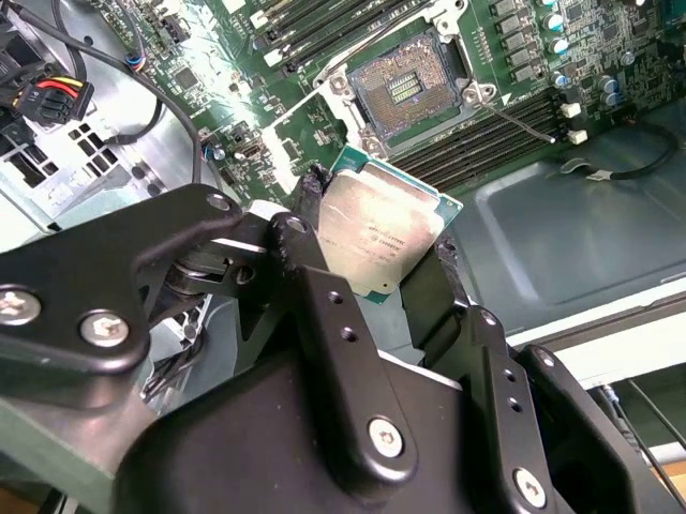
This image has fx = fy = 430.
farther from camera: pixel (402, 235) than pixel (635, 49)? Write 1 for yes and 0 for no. 0
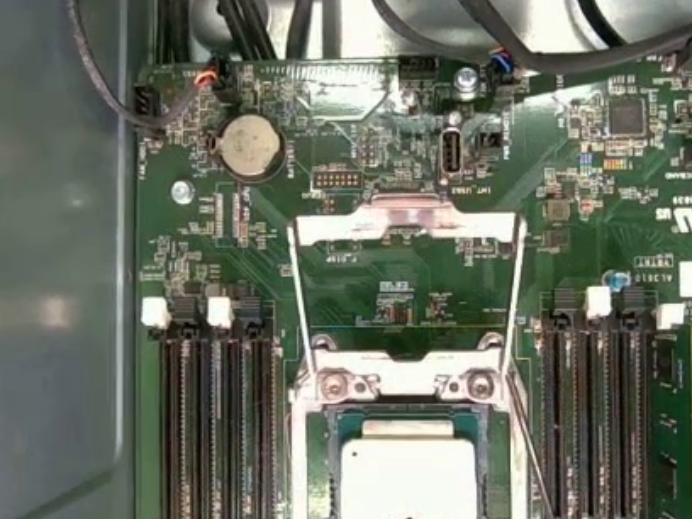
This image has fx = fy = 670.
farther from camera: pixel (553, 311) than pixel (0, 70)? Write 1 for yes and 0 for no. 1
